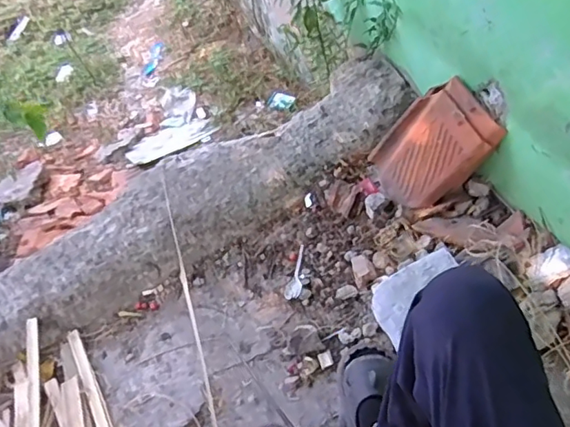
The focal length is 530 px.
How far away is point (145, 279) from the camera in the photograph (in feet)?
4.29

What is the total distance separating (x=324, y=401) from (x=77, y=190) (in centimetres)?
144.1

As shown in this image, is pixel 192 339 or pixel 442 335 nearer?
pixel 442 335

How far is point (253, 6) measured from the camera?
2.57 meters

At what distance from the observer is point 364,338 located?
1.11 metres

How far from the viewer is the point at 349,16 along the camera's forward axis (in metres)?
1.51

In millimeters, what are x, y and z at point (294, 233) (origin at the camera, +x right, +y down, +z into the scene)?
(30, 50, 1331)

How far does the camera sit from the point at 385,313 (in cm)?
106.1

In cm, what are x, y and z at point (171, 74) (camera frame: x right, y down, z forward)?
(-53.3, -67.3, 271.3)

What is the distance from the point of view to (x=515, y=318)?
1.766 ft

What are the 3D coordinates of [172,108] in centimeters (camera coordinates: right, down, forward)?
(-48.6, -46.9, 250.2)

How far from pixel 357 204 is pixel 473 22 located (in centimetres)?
50.1

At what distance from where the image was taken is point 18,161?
239.4 centimetres

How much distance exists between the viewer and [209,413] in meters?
1.10

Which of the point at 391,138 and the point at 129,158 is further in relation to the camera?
the point at 129,158

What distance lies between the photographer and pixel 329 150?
140.3cm

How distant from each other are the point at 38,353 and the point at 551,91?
3.827ft

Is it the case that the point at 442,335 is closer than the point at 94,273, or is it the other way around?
the point at 442,335

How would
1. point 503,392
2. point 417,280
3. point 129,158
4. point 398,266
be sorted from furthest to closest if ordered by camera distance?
point 129,158
point 398,266
point 417,280
point 503,392

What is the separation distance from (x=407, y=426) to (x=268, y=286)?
613 millimetres

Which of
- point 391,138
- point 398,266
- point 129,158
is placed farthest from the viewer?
point 129,158

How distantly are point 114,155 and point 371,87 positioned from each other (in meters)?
1.27

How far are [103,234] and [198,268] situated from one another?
236mm
